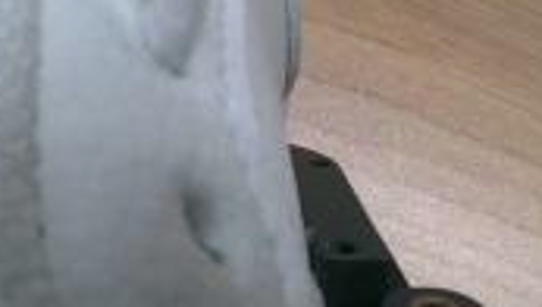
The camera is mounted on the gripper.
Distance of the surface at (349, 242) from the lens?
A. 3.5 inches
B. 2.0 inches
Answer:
A
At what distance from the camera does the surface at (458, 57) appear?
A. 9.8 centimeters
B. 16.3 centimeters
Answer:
B
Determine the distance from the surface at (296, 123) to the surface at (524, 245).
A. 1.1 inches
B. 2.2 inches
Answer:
B
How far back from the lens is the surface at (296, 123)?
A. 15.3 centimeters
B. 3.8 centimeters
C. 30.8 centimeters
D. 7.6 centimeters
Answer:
A
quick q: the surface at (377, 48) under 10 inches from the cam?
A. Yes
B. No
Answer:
A
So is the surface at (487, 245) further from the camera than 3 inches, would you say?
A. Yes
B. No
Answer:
A
